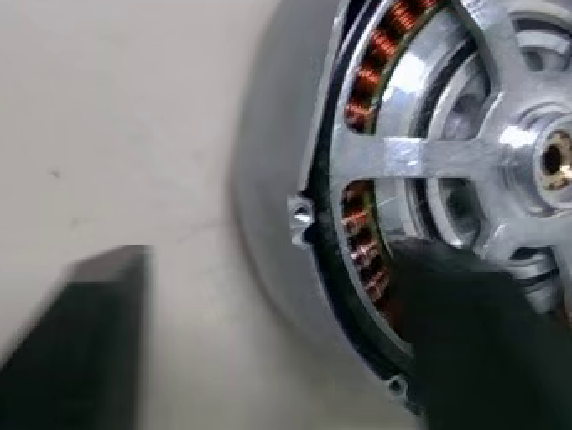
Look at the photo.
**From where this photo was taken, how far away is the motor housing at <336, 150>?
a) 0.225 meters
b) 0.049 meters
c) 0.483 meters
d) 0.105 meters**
d

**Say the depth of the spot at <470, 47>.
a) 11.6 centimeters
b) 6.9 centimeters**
a

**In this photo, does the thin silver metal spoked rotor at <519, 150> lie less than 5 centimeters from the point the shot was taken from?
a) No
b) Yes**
a

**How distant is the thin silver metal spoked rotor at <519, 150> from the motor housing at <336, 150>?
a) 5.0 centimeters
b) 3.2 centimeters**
b

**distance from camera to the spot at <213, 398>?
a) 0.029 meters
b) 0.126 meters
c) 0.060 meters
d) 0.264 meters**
b

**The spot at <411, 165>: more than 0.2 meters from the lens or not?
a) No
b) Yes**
a

